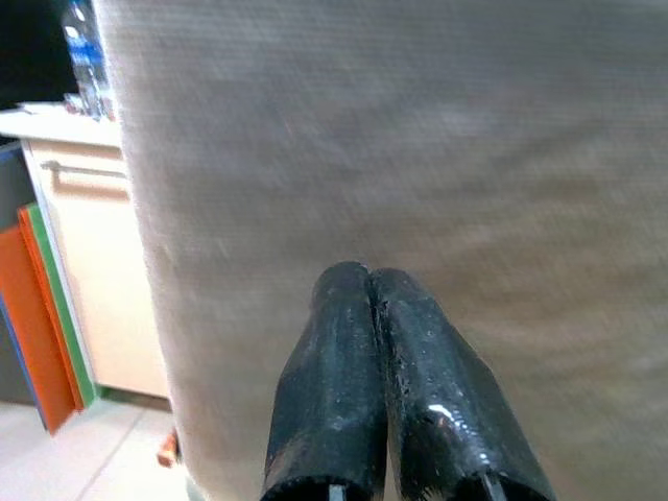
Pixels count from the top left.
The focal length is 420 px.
### distance pixel x=257, y=91 and pixel x=340, y=352
(Unit: millimetres)
About 80 mm.

### How far is pixel x=460, y=257 away from pixel x=466, y=247 (millimetres)?
About 3 mm.

### What's the additional depth of pixel x=153, y=435 compared with pixel x=460, y=257 (millimetres)?
About 912 mm.

### Which object lies further away from the lens, pixel x=380, y=148 or pixel x=340, y=352?
Pixel x=380, y=148.

### Pixel x=214, y=165 — depth (millimetres)?
About 122 mm.

### Please tell me the depth of pixel x=257, y=91 as seen from the camera. (Unit: millimetres)
About 114 mm.

### Say the depth of pixel x=466, y=247. (Unit: millimetres)
About 121 mm.

